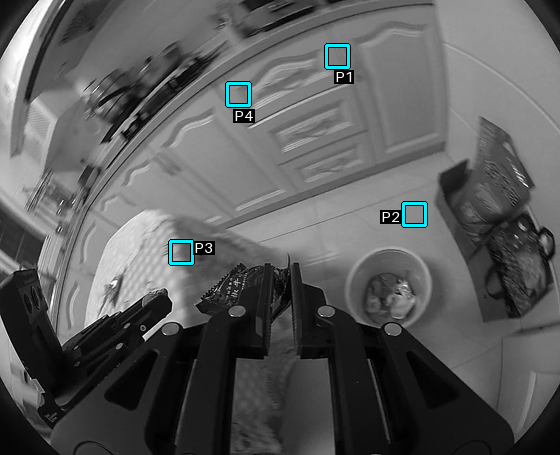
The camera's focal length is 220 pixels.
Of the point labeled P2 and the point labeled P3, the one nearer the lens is the point labeled P3.
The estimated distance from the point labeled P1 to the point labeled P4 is 348 millimetres.
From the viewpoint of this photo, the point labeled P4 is 631 millimetres away.
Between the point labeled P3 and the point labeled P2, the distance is 898 millimetres.
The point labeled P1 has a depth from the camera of 527 millimetres.
